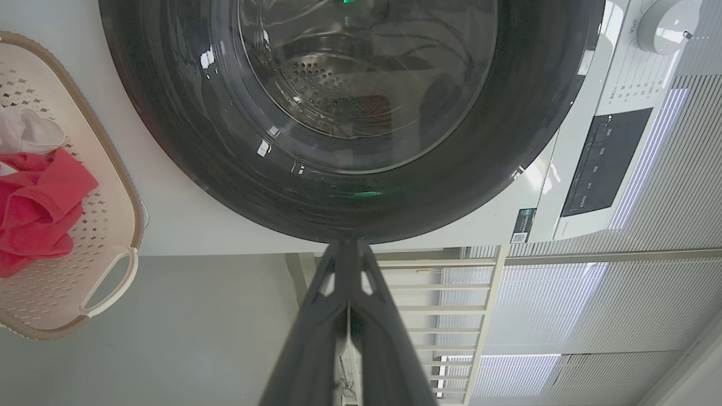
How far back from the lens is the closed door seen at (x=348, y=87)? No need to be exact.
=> Approx. 44 cm
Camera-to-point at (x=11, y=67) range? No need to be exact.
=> Approx. 35 cm
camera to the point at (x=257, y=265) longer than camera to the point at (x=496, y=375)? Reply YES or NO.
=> NO
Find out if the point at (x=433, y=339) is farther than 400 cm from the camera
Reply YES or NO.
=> NO
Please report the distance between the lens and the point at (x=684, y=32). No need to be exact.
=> Approx. 38 cm
